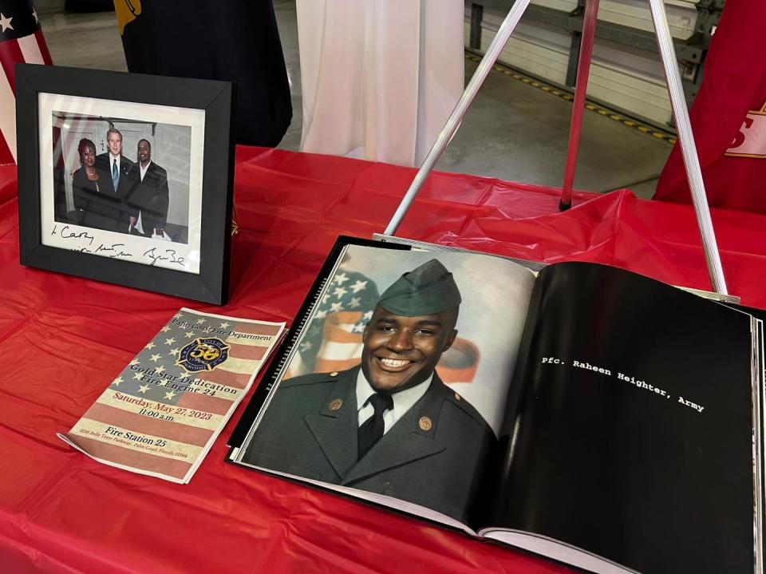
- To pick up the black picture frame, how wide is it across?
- 33.3 centimetres
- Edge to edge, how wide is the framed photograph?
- 33.4 centimetres
